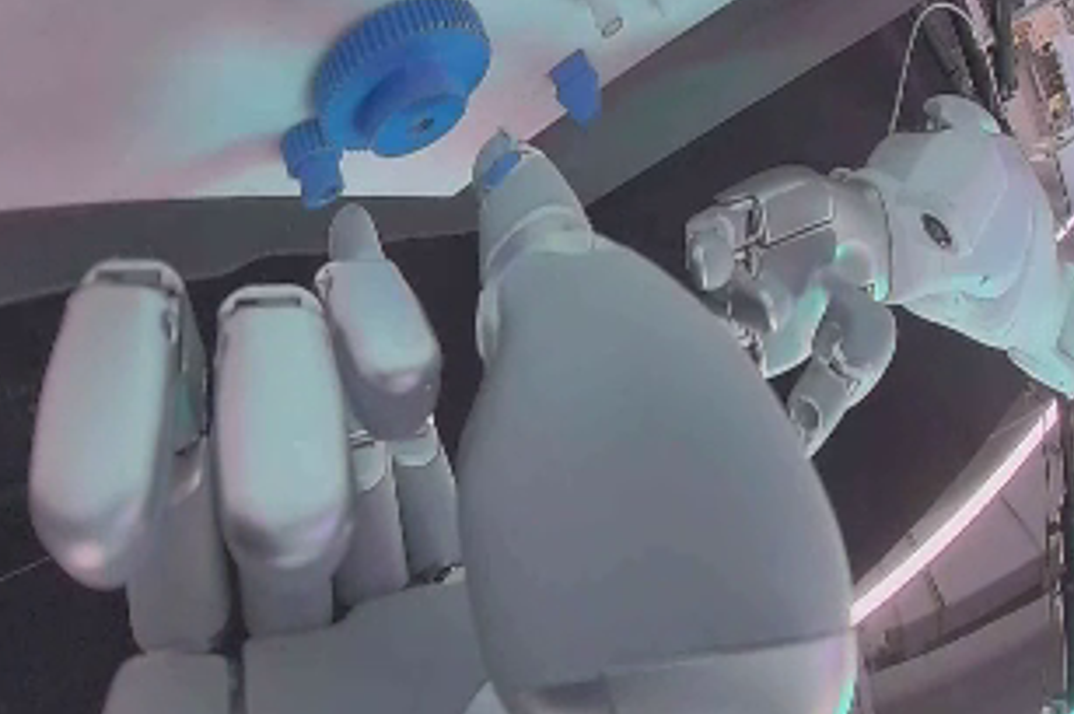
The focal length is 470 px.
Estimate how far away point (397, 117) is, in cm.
15.0
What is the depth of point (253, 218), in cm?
21.4
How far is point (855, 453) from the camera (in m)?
1.011
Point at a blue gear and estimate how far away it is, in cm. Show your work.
Pixel: (407, 71)
Edges: (334, 145), (470, 9)
Size in the image = sqrt((470 - 334)^2 + (145 - 9)^2) = 192 px
True size: about 5.9 cm
Depth = focal length * true size / size in the image = 470 * 5.9 / 192 = 14.4 cm
